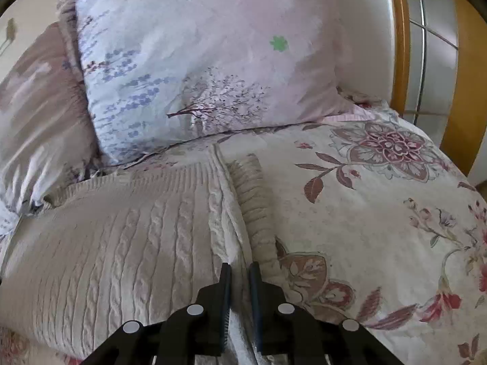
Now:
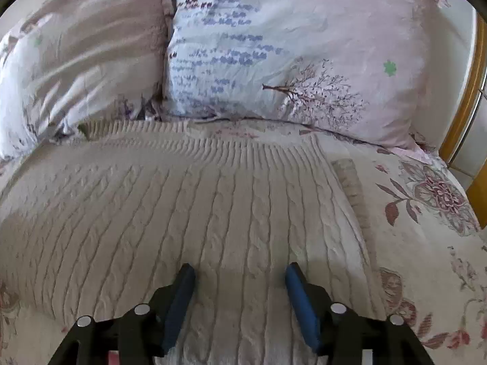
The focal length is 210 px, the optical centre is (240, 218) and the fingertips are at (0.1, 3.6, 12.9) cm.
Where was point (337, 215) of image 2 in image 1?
[221, 217]
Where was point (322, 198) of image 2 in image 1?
[212, 205]
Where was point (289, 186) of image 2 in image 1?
[182, 204]
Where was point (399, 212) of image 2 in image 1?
[324, 185]
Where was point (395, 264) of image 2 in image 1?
[316, 244]
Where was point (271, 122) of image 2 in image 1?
[193, 142]
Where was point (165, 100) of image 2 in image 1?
[102, 155]
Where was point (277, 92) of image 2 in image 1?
[181, 115]
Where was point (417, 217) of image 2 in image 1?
[353, 182]
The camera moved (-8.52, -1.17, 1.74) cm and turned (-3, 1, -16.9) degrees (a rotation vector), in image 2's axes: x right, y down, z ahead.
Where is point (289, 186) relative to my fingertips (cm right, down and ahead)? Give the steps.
In image 1: (182, 204)
Lens distortion: small
Without the rotation = (182, 204) rotated by (3, -1, 16.9) degrees = (186, 176)
Shift in x = 186 - 289 = -103 px
Pixels from centre = 186 - 240 = -54 px
Depth = (focal length * move right - pixels from centre * move ahead) / shift = (210 * (-8.52) - (-54) * 1.74) / (-103) = (-1789.2 - (-93.96)) / (-103) = -1695.24 / (-103) = 16.5 cm
Right of the camera = (x - centre x) * depth / focal length = (289 - 240) * 16.5 / 210 = 3.9 cm
Down from the camera = (y - centre y) * depth / focal length = (186 - 218) * 16.5 / 210 = -2.5 cm
Offset = (right, down, depth) - fingertips = (3.9, -2.5, 16.5) - (0.1, 3.6, 12.9) = (3.8, -6.1, 3.6) cm
Between the fingers? no
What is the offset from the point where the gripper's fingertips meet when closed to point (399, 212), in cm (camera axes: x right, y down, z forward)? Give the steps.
In image 1: (324, 185)
Lens distortion: too large to triangulate
Estimated depth: about 18.2 cm
Right of the camera: about 17.4 cm
Down from the camera: about -0.6 cm
Offset = (right, down, depth) - fingertips = (17.4, -0.6, 18.2) - (0.1, 3.6, 12.9) = (17.3, -4.2, 5.3) cm
Between the fingers? no
